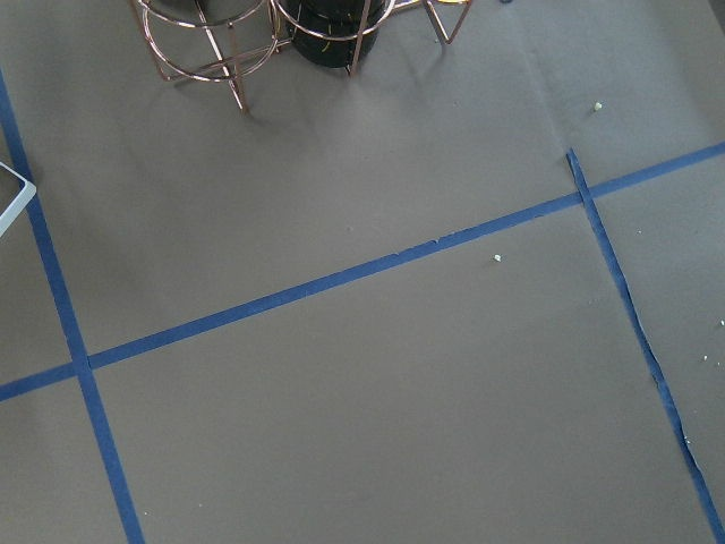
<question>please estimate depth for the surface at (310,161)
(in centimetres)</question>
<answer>40.1</answer>
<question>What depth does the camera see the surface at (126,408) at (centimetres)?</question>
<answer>35.8</answer>
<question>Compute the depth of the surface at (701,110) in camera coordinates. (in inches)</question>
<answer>18.1</answer>
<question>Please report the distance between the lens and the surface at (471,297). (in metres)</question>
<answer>0.405</answer>
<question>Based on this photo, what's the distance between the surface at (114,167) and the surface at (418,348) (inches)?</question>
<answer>10.1</answer>
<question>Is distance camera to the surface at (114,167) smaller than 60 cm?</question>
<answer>yes</answer>
